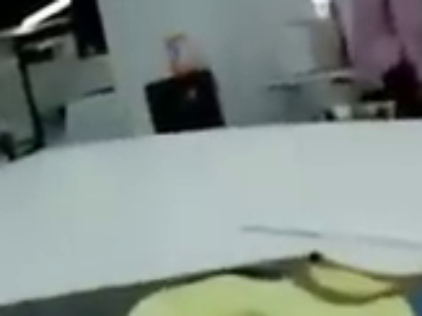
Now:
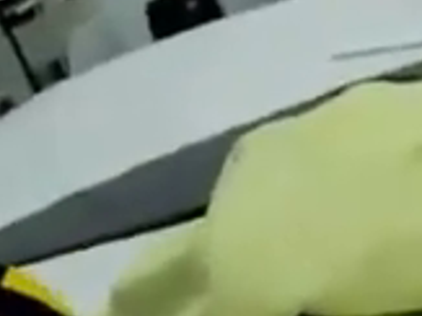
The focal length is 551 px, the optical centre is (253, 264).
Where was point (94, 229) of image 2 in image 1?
out of view
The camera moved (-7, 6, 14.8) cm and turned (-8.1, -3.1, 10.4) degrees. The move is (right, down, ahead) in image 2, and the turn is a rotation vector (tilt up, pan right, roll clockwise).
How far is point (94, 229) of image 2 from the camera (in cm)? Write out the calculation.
Same point in image 1: out of view, so can't triangulate
Estimated depth: about 35.3 cm
